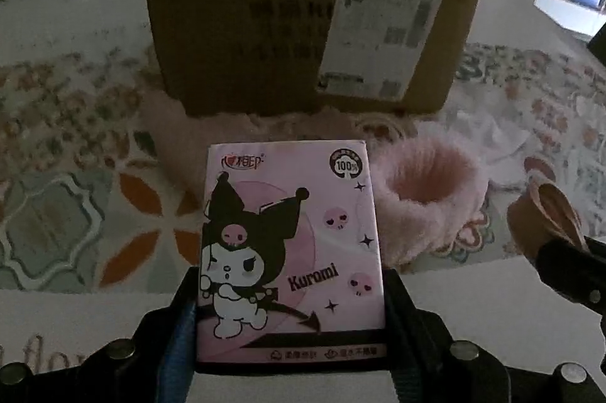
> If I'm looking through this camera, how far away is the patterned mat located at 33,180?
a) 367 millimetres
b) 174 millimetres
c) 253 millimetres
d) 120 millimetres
c)
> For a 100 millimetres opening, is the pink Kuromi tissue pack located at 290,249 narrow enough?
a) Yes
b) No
a)
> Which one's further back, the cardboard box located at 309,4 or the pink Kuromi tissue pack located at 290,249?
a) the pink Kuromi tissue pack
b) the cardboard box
b)
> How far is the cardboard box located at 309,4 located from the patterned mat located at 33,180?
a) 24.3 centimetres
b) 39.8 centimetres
a)
